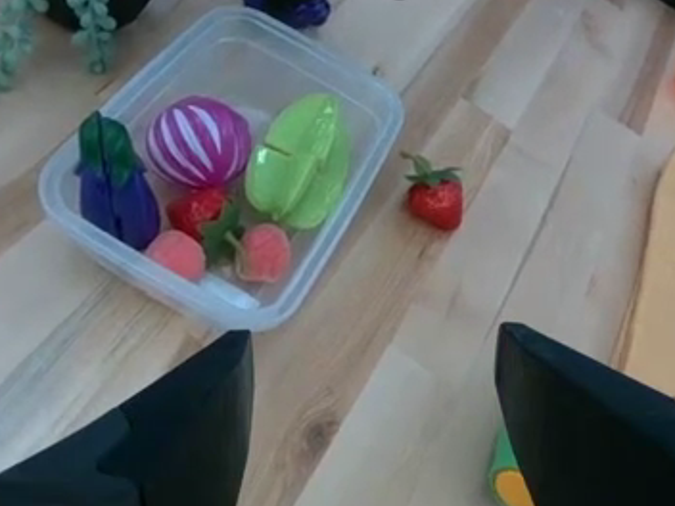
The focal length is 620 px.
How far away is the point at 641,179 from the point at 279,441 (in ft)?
1.105

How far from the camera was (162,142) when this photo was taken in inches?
11.42

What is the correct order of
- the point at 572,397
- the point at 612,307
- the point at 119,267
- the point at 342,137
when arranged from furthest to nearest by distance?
the point at 612,307
the point at 342,137
the point at 119,267
the point at 572,397

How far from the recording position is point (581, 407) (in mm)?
78

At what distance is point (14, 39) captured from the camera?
316 millimetres

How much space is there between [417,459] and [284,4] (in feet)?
0.905

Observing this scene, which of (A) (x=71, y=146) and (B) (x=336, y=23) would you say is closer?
(A) (x=71, y=146)

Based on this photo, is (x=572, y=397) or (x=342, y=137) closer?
(x=572, y=397)

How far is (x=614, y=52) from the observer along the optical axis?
0.539 m

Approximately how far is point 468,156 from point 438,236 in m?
0.075

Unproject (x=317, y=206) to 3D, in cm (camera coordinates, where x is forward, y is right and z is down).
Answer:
(31.0, -1.0, -2.3)

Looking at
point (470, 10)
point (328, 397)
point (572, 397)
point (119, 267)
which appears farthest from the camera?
point (470, 10)

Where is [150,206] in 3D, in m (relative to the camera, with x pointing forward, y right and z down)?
(0.276, -0.084, -0.021)

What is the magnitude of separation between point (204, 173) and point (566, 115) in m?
0.301

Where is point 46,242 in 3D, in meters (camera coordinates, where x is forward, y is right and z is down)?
(0.293, -0.140, -0.005)

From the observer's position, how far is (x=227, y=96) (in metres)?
0.376

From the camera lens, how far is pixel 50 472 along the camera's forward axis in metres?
0.058

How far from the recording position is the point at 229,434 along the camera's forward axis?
0.283 feet

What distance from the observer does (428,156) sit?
403 mm

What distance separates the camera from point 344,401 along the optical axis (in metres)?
0.300

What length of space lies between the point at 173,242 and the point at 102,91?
12.6cm

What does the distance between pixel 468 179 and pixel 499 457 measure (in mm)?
185

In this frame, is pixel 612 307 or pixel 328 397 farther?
pixel 612 307
